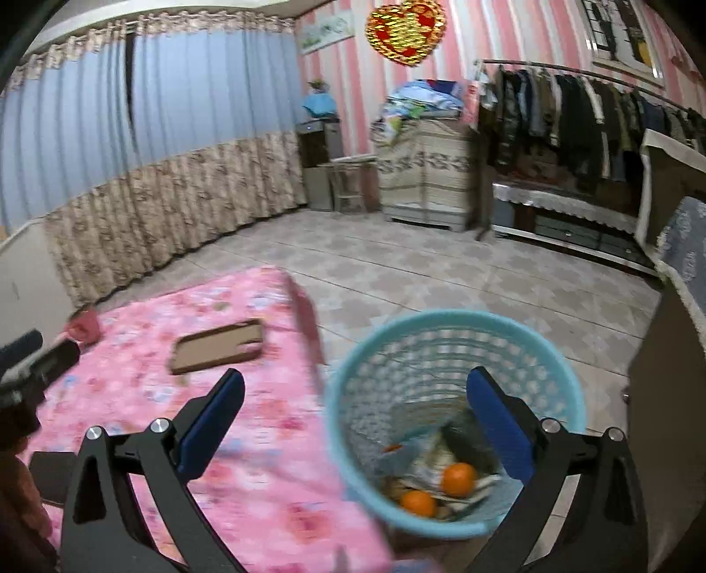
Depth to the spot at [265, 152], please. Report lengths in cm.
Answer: 249.2 centimeters.
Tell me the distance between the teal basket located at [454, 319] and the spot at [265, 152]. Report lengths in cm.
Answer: 283.8 centimeters.
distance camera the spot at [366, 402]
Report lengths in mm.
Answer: 279 millimeters.
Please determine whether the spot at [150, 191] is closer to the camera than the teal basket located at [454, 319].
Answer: No.
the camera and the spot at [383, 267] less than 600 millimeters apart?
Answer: No.
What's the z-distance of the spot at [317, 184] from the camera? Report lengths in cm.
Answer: 276.7 centimeters.
